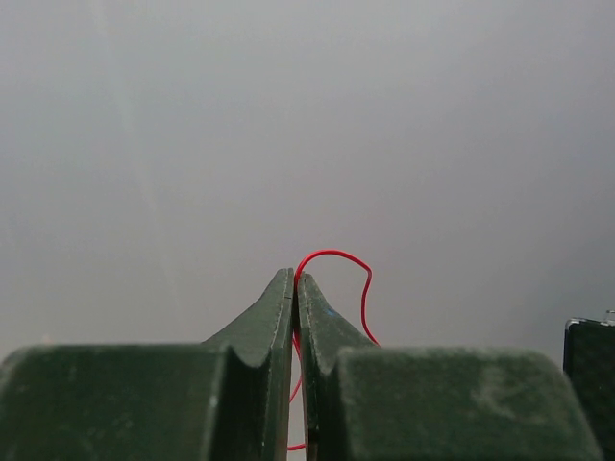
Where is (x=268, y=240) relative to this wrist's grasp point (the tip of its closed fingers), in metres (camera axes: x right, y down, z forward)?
(-0.044, -0.008, 0.399)

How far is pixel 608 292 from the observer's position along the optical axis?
67.3cm

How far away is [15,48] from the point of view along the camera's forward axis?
0.463 metres

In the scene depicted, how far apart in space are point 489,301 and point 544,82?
0.356m

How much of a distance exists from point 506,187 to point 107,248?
608 millimetres

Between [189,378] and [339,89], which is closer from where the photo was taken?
[189,378]

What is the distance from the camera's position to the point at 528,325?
2.169ft

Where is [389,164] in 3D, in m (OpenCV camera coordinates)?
(0.133, -0.102, 0.556)

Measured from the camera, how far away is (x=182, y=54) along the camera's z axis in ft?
1.598

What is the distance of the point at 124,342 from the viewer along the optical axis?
0.546 meters

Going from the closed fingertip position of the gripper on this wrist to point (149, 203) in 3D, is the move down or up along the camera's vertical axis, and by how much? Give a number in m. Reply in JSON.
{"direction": "up", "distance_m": 0.060}

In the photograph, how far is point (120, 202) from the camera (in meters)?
0.509

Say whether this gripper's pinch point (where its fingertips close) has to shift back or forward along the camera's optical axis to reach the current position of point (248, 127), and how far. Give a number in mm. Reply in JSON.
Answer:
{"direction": "forward", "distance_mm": 366}

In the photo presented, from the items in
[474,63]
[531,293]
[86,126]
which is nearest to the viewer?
[86,126]

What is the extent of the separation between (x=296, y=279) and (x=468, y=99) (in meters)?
0.540

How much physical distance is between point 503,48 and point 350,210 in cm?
32.7

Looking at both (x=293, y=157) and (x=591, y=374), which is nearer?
(x=293, y=157)

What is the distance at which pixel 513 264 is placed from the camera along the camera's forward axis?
629 mm

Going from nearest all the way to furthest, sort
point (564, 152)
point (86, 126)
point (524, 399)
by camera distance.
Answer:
point (524, 399) < point (86, 126) < point (564, 152)

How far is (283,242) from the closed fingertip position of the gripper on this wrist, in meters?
0.405

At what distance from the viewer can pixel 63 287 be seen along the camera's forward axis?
517 millimetres

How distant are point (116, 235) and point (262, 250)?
202mm

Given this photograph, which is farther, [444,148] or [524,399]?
[444,148]

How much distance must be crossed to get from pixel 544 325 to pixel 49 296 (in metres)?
0.802

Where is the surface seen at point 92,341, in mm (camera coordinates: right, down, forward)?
(-299, 155, 539)

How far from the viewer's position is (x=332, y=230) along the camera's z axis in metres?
0.562

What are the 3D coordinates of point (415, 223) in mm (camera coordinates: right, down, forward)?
(179, -17, 583)
